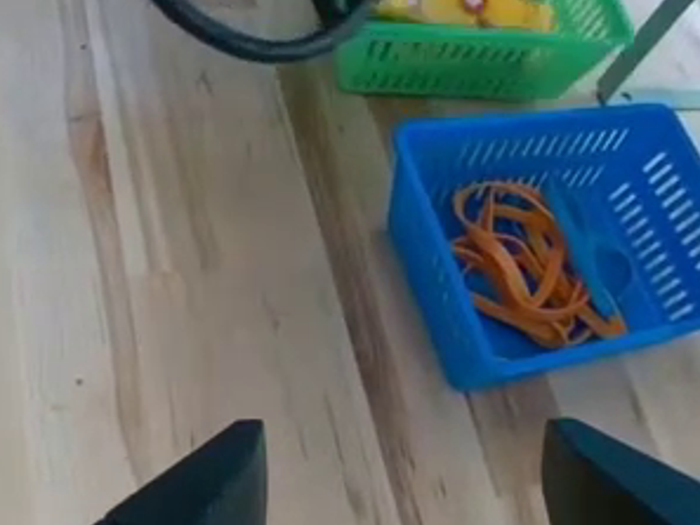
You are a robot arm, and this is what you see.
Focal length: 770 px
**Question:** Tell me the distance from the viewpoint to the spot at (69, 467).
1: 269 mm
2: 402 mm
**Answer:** 1: 269 mm

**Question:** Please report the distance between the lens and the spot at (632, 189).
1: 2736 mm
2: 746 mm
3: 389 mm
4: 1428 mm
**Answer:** 3: 389 mm

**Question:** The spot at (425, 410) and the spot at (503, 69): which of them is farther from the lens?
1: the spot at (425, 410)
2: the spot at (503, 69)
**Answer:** 2: the spot at (503, 69)

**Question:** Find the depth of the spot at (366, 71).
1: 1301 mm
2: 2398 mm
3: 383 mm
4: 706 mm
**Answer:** 3: 383 mm

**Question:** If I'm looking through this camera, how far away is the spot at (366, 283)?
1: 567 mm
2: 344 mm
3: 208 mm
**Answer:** 2: 344 mm

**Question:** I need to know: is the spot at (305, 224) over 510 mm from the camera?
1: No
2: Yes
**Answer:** 1: No

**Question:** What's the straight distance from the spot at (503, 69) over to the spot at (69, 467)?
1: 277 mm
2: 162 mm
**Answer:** 1: 277 mm

